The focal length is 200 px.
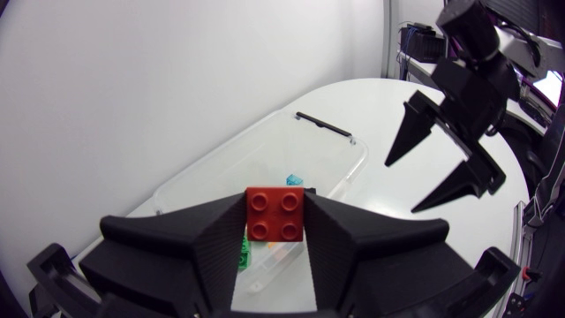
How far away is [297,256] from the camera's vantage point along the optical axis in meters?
0.320

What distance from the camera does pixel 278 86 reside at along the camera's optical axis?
0.687m

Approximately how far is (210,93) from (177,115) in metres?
0.108

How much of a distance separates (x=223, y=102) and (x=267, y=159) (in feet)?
0.889

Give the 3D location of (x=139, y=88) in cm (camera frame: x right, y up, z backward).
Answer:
(-31.0, 12.8, -37.4)

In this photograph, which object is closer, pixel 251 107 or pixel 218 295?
pixel 218 295

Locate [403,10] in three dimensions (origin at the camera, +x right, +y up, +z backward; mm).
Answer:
(1309, 1353, -1361)

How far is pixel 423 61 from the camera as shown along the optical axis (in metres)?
0.958

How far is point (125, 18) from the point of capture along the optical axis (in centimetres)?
27.3

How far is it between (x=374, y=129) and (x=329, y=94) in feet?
0.854

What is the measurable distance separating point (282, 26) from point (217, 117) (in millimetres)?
371

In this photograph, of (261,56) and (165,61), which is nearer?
(165,61)

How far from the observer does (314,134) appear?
33.1 cm

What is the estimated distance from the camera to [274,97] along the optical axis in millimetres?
694

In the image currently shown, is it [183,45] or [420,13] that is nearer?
[183,45]

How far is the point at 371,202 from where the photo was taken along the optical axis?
378 mm

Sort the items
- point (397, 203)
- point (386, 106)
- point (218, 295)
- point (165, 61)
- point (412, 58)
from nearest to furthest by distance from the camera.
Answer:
point (218, 295) < point (397, 203) < point (165, 61) < point (386, 106) < point (412, 58)

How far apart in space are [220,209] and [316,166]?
0.316 meters

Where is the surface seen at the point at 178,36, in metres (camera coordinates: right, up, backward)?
(-0.226, 0.254, -0.385)

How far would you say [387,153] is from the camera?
47.3cm

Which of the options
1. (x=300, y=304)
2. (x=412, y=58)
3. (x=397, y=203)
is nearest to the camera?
(x=300, y=304)

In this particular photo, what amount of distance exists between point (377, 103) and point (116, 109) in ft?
2.652

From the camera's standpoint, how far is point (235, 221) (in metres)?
0.079
